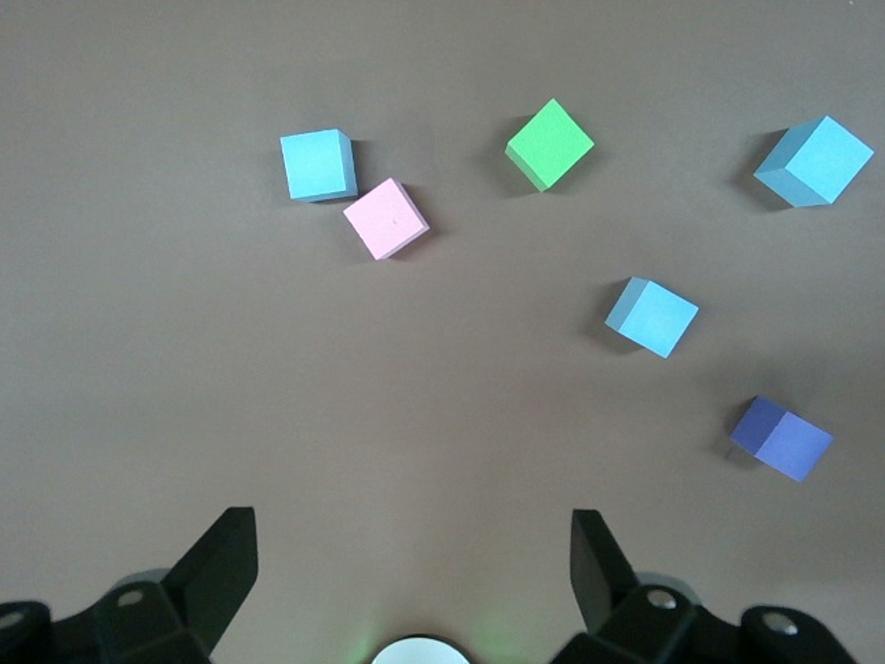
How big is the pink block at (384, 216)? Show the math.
Physical size ≈ 6.4 cm
Edges: (368, 192), (403, 245)
Apparent size = sqrt((403 - 368)^2 + (245 - 192)^2) = 64 px
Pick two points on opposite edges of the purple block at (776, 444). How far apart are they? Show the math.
Physical size ≈ 5.8 cm
Edges: (767, 462), (794, 414)
Apparent size = sqrt((794 - 767)^2 + (462 - 414)^2) = 55 px
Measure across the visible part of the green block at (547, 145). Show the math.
Physical size ≈ 5.9 cm
Edges: (527, 124), (569, 168)
Apparent size = sqrt((569 - 527)^2 + (168 - 124)^2) = 61 px
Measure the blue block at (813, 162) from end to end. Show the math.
Physical size ≈ 7.8 cm
Edges: (783, 139), (845, 187)
Apparent size = sqrt((845 - 783)^2 + (187 - 139)^2) = 78 px
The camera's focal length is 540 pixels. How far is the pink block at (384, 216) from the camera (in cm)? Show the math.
Distance from the camera = focal length * physical size / apparent size = 540 * 6.4 / 64 = 54.0 cm
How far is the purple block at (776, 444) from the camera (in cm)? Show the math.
Distance from the camera = focal length * physical size / apparent size = 540 * 5.8 / 55 = 56.9 cm
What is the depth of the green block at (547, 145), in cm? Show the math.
Distance from the camera = focal length * physical size / apparent size = 540 * 5.9 / 61 = 52.2 cm
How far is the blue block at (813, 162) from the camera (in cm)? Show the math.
Distance from the camera = focal length * physical size / apparent size = 540 * 7.8 / 78 = 54.0 cm
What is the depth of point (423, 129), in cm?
58.5
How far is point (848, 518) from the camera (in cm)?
64.5
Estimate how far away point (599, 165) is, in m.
0.584
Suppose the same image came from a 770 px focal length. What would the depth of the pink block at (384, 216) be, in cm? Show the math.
Distance from the camera = focal length * physical size / apparent size = 770 * 6.4 / 64 = 77.0 cm
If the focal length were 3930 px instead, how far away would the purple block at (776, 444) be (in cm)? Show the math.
Distance from the camera = focal length * physical size / apparent size = 3930 * 5.8 / 55 = 414.4 cm
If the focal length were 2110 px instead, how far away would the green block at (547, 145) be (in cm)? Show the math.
Distance from the camera = focal length * physical size / apparent size = 2110 * 5.9 / 61 = 204.1 cm
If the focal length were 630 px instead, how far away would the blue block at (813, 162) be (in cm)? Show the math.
Distance from the camera = focal length * physical size / apparent size = 630 * 7.8 / 78 = 63.0 cm
